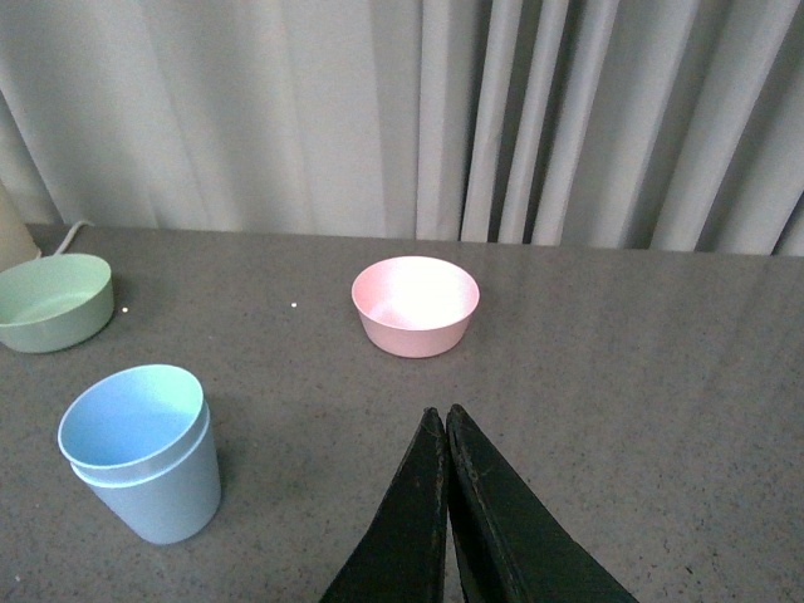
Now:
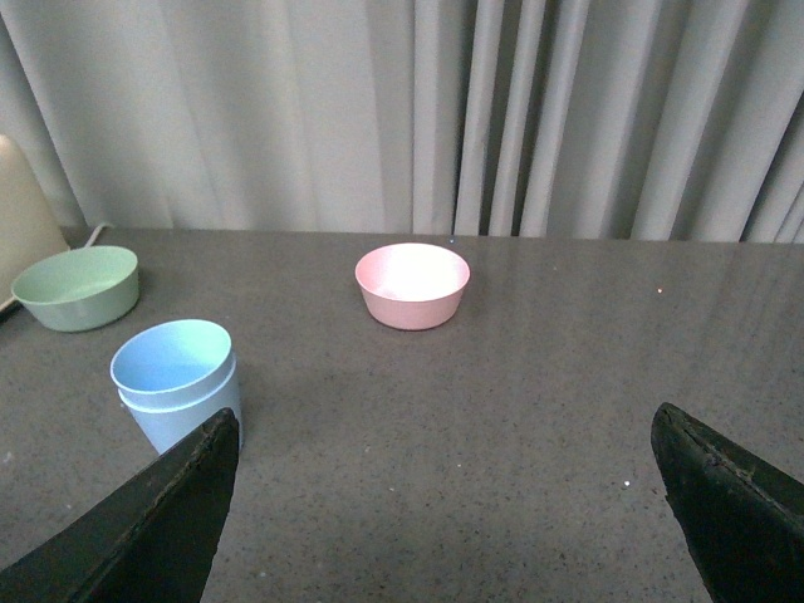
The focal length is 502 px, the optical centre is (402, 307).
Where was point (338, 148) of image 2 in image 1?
[336, 146]
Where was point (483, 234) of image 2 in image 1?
[492, 240]
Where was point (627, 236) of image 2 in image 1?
[648, 244]
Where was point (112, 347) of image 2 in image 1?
[79, 374]
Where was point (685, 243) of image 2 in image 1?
[713, 255]
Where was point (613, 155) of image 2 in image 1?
[639, 159]
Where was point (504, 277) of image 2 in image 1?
[515, 292]
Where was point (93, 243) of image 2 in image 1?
[66, 246]
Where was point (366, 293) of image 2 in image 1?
[363, 316]
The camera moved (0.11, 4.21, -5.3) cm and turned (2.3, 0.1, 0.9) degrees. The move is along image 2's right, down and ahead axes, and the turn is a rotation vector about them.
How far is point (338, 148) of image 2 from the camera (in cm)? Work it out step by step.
In image 1: (336, 146)
Lens distortion: small
With the camera's turn undone = (336, 146) rotated by (-2.3, -0.1, -0.9) degrees = (334, 169)
Shift in y = 169 - 148 = 21 px
Pixels from centre = 169 - 307 = -138 px
Depth = (focal length * move down - pixels from centre * move ahead) / shift = (502 * 4.21 - (-138) * (-5.3)) / 21 = (2113.42 - 731.4) / 21 = 1382.02 / 21 = 65.8 cm
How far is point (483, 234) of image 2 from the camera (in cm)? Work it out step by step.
In image 1: (492, 240)
Lens distortion: small
With the camera's turn undone = (492, 240) rotated by (-2.3, -0.1, -0.9) degrees = (490, 259)
Shift in y = 259 - 234 = 25 px
Pixels from centre = 259 - 307 = -48 px
Depth = (focal length * move down - pixels from centre * move ahead) / shift = (502 * 4.21 - (-48) * (-5.3)) / 25 = (2113.42 - 254.4) / 25 = 1859.02 / 25 = 74.4 cm
